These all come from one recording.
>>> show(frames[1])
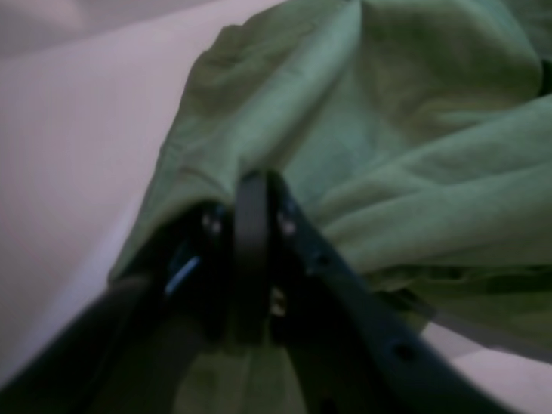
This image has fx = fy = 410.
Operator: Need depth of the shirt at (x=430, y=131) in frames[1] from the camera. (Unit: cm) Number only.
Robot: 17.5
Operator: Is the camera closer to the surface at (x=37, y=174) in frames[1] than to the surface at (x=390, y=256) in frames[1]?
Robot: no
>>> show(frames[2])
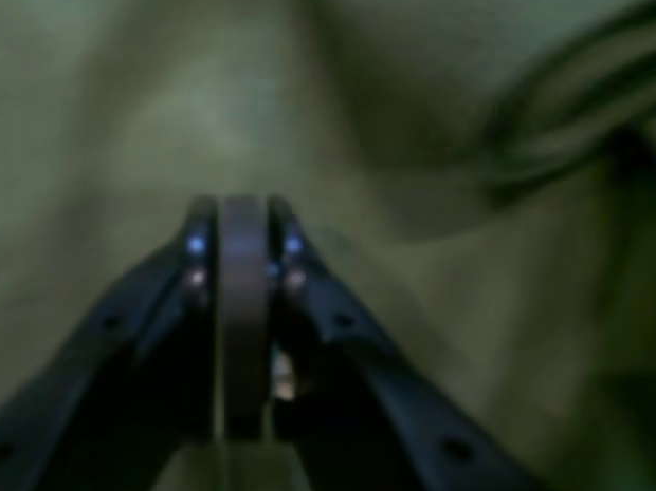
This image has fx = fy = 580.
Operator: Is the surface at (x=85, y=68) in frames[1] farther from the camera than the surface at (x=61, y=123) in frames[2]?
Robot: yes
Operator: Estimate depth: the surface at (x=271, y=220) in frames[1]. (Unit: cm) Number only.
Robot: 10.1
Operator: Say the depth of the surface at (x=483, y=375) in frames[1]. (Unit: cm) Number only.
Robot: 14.9
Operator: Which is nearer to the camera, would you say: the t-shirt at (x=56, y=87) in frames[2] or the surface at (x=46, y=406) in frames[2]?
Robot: surface at (x=46, y=406) in frames[2]
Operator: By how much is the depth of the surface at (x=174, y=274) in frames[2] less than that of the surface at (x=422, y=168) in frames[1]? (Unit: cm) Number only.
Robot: 6.6
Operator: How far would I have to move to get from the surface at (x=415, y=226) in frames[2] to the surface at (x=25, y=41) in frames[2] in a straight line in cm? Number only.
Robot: 11.4
